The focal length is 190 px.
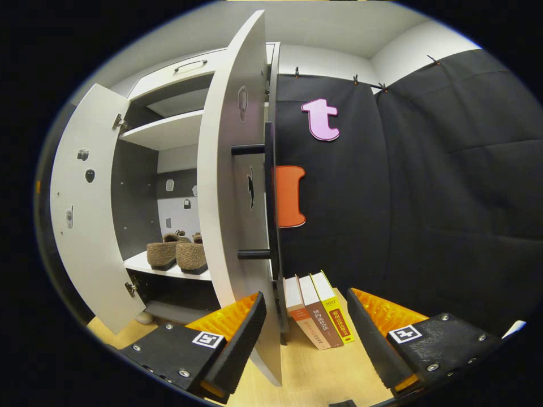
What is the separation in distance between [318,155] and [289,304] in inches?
29.39

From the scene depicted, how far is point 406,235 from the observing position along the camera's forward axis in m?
0.747

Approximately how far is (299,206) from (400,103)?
0.965 metres

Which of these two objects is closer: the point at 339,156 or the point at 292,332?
the point at 292,332

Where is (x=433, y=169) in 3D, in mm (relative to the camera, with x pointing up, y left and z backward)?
(197, -766, -597)

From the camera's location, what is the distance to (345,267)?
2.735 ft

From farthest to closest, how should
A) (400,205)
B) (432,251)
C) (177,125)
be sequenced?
1. (400,205)
2. (432,251)
3. (177,125)

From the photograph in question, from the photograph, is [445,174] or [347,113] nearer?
[445,174]

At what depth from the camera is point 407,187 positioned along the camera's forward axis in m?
0.765

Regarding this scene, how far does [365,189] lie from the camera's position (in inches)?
32.79

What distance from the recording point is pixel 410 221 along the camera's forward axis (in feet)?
2.397

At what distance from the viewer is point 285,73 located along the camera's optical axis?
85.4cm

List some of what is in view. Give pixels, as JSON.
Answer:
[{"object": "wooden floor", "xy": [311, 373]}]

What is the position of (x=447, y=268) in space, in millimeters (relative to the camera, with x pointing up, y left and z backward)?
(-348, -793, -482)

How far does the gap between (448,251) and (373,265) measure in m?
0.434

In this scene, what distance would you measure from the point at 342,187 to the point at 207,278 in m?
0.737

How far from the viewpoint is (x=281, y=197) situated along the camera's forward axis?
834 mm

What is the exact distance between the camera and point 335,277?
2.743 ft
